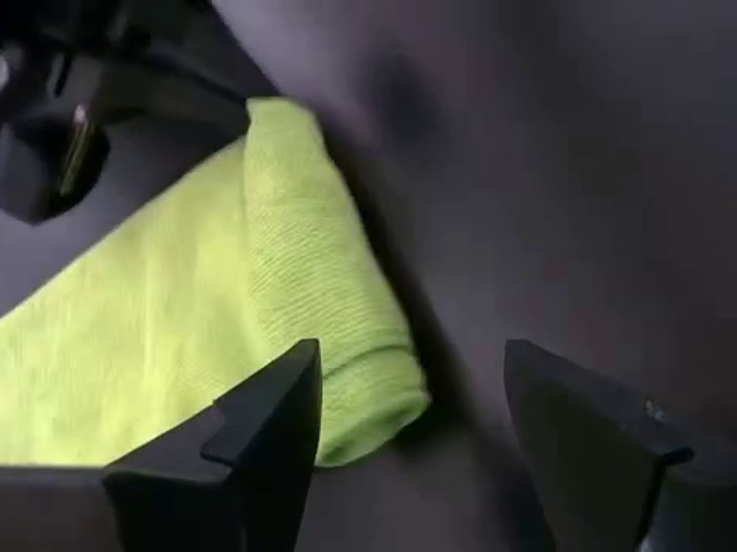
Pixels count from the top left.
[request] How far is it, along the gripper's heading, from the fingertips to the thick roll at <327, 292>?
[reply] About 1.9 inches.
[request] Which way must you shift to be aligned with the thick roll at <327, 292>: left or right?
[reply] Left.
